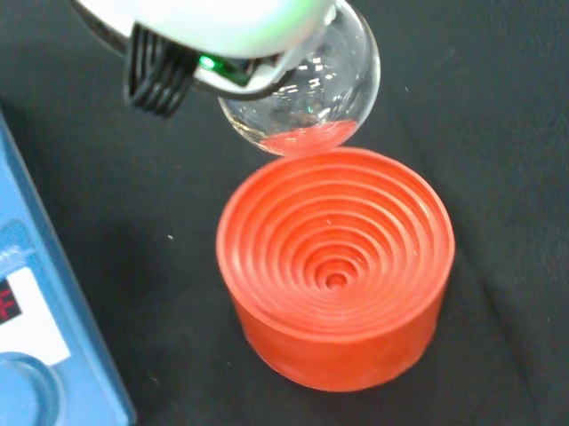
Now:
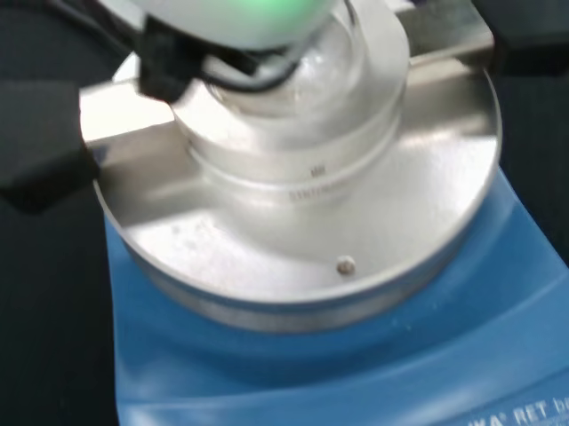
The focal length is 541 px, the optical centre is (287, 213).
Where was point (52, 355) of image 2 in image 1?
out of view
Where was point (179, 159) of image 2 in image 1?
out of view
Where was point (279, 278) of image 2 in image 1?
out of view
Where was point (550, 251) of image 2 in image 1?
[0, 152]
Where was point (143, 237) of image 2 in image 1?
out of view
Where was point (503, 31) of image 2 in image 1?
out of view
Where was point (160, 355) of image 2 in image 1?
out of view
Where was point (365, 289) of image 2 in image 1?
out of view
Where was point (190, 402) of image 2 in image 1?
out of view
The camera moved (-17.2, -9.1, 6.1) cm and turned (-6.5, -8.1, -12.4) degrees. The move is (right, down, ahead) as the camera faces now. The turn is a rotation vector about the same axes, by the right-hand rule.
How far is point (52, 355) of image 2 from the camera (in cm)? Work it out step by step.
In image 1: out of view, so can't triangulate
Estimated depth ≈ 23.4 cm
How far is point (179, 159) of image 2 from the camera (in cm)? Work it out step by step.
In image 1: out of view, so can't triangulate
Estimated depth ≈ 18.3 cm
